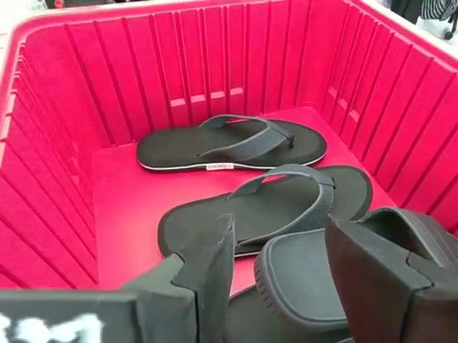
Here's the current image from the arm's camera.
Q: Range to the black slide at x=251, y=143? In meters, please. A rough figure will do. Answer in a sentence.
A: The z-distance from the camera to the black slide at x=251, y=143 is 0.43 meters.
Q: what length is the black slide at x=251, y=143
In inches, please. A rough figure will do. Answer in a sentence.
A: The estimate for the length of the black slide at x=251, y=143 is 11 inches.
